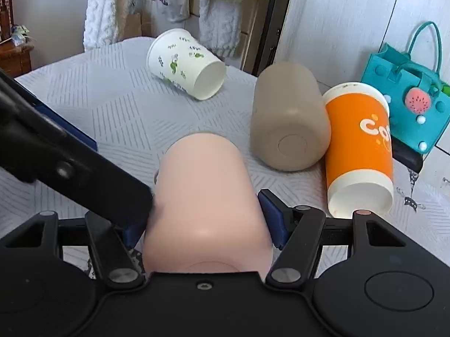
Would you mind estimating how wide the white printed paper cup @ x=176, y=58 is in cm? No need to be exact. Tell me briefly.
Maybe 6 centimetres.
How far back from the lens is the beige cup @ x=289, y=132 in cm? No need to be exact. Tell me briefly.
22 centimetres, roughly.
The white printed paper cup @ x=176, y=58 — real length in cm? No need to be exact. Tell me briefly.
Somewhere around 10 centimetres.
How far apart, point to point, are the teal bag @ x=423, y=104 and the white printed paper cup @ x=176, y=58 in cm? No need to be exact. Tell me briefly.
Estimated: 63 centimetres.
